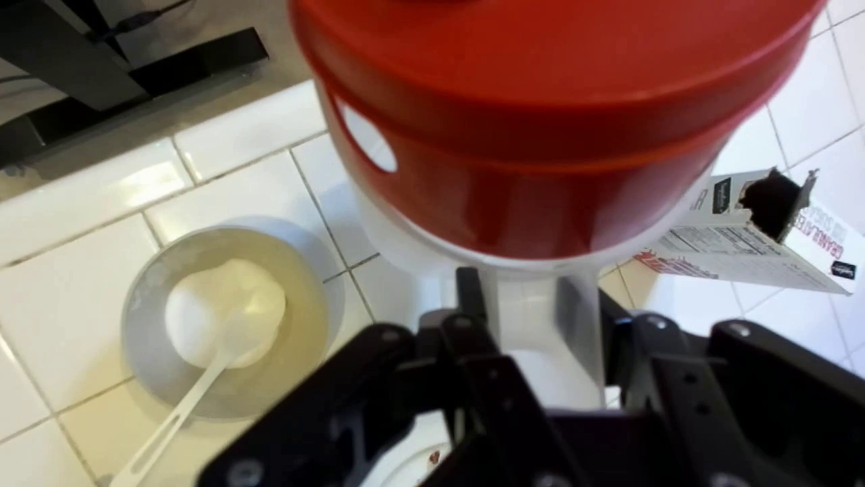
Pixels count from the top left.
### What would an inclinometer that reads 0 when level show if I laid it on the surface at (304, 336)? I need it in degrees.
62°

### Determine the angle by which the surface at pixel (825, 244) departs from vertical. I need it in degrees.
89°

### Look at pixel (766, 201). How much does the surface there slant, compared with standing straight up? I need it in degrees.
19°

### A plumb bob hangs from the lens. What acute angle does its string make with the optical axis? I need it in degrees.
15°

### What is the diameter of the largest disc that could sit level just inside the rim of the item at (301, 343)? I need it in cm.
11.3 cm

